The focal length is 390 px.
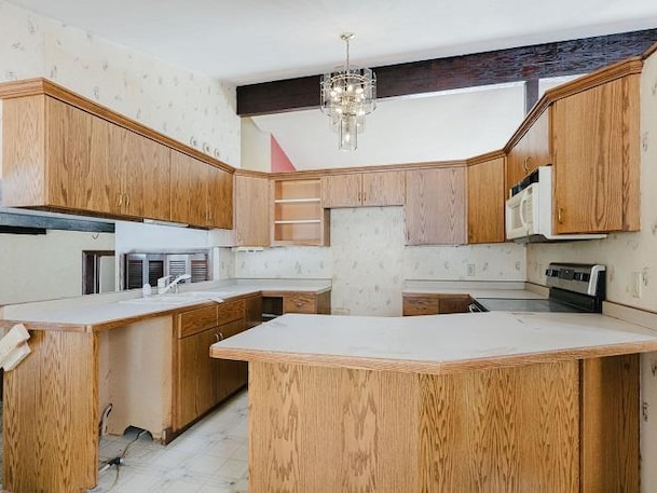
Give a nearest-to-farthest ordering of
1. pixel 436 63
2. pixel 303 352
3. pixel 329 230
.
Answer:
1. pixel 303 352
2. pixel 436 63
3. pixel 329 230

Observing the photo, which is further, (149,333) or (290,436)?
(149,333)

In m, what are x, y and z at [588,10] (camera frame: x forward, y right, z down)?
(2.71, 1.82, -1.65)

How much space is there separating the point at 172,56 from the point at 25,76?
1.23 m

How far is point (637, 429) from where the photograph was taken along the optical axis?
67.9 inches

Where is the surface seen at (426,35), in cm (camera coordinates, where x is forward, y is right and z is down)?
(304, 77, -165)

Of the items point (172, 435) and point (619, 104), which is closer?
point (619, 104)

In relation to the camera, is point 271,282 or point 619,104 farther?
point 271,282

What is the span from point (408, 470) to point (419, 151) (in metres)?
4.78

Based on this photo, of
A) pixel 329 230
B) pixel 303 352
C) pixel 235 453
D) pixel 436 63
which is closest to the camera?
pixel 303 352

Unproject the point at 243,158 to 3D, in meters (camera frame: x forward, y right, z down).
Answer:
(4.71, -1.03, -1.07)

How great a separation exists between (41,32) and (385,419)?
301 cm

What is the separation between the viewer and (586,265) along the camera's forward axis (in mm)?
2222

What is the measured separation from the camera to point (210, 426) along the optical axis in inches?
108

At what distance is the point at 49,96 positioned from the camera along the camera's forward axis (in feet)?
6.54

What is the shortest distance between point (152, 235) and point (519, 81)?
3.36 metres

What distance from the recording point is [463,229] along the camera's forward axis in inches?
142

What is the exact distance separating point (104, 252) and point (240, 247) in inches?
58.7

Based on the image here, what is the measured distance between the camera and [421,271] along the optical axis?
4.03 meters

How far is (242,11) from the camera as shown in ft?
8.84

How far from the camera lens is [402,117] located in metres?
4.88

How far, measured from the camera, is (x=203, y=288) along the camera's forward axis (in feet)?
12.2

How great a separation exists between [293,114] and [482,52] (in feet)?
7.70
